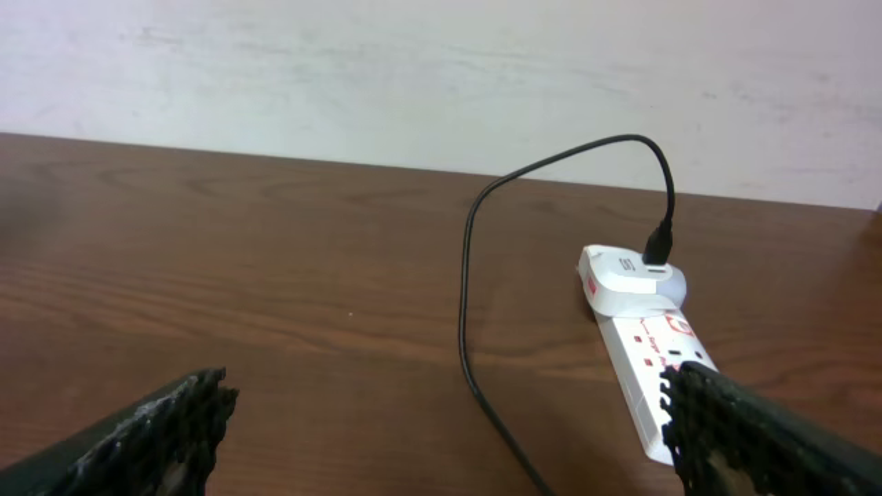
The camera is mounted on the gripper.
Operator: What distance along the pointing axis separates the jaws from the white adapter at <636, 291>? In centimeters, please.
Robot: 20.9 cm
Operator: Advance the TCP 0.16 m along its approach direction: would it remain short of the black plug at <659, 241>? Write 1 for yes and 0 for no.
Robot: 1
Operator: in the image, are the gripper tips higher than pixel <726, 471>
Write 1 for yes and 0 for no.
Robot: 1
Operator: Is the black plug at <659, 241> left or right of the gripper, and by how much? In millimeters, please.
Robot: Right by 167 mm
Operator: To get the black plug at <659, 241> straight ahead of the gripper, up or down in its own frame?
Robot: Down
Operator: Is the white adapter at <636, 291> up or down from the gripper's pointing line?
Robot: Down
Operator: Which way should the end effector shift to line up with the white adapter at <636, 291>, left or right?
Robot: Right
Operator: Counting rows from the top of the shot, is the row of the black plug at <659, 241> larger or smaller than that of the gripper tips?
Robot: Smaller
